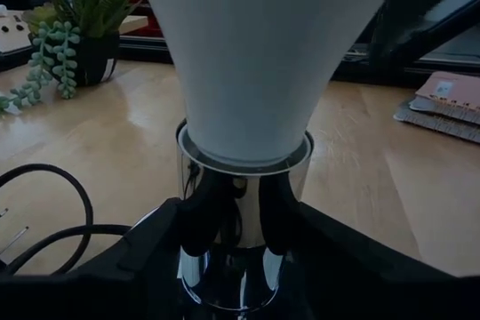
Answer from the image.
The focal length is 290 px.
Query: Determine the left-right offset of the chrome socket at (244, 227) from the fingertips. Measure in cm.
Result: right 0.1 cm
